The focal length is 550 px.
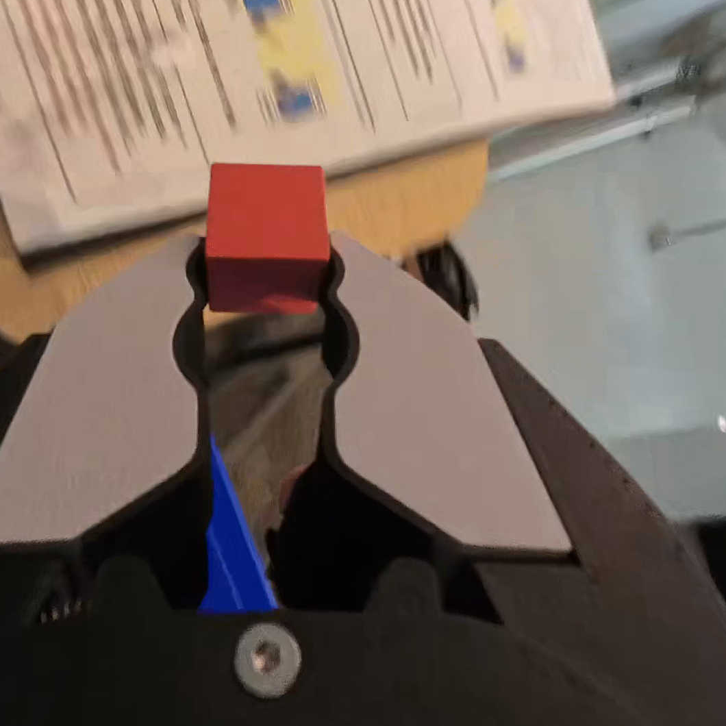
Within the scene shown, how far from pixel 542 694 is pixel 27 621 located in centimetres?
4.8

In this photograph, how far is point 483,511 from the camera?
7.4 cm

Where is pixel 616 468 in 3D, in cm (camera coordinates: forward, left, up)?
(8.2, -3.1, -1.2)

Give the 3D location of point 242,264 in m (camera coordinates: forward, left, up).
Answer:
(0.109, 0.025, 0.021)

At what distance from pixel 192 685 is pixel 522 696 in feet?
0.093

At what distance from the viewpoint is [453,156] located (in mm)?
253

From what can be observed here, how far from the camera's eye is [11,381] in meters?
0.077

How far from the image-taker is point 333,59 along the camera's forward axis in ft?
0.711

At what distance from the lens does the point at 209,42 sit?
18.9 centimetres

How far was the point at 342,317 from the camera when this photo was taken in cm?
10.0

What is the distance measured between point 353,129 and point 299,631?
0.687 feet

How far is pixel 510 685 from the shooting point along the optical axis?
56mm

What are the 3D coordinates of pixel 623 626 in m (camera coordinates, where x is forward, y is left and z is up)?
(0.067, -0.025, -0.025)

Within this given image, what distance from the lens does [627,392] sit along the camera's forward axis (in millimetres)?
4584

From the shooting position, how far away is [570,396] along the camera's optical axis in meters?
4.651
